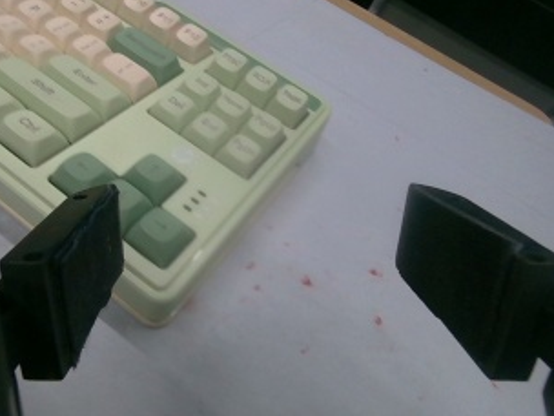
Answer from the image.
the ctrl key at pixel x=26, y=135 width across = 2.2 centimetres
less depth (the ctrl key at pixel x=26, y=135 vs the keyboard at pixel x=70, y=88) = The ctrl key
